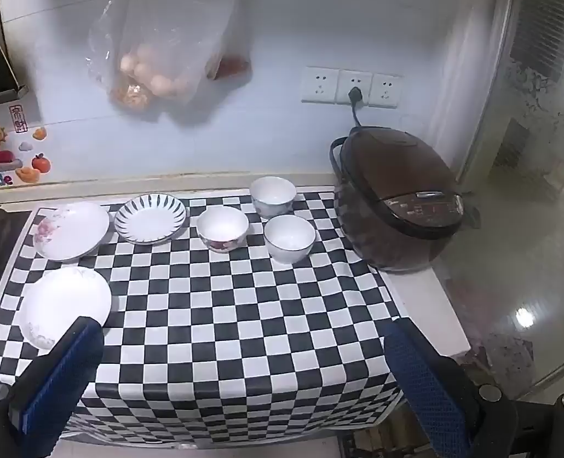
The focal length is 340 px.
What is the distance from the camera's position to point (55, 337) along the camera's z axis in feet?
1.67

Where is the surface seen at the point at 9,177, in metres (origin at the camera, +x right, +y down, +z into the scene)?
(-0.790, -0.150, 0.744)

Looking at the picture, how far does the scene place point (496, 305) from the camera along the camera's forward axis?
0.71m

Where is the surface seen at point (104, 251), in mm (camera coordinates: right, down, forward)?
(-402, 53, 697)

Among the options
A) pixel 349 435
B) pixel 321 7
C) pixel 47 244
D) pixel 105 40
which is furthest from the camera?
pixel 349 435

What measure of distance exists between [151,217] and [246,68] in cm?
42.5

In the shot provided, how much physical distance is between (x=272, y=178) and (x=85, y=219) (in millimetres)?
500

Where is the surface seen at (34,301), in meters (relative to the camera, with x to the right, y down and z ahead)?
(-0.500, 0.155, 0.545)

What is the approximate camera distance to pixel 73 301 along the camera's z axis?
58.5cm

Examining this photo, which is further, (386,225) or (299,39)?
(299,39)

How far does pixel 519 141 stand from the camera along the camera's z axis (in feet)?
2.23

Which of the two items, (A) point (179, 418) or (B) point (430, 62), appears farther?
(B) point (430, 62)

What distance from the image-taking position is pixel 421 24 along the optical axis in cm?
67.0

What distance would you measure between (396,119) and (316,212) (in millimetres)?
343

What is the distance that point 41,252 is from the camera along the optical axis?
2.126 ft

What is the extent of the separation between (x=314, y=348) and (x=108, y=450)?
3.313ft

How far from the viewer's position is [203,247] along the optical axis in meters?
0.74

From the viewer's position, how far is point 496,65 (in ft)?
1.88

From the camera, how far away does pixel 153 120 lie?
2.445 feet

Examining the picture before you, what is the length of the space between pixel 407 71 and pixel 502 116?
0.27 m

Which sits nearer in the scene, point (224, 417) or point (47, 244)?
point (224, 417)

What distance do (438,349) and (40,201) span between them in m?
1.08

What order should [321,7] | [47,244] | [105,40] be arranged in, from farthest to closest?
[47,244]
[321,7]
[105,40]
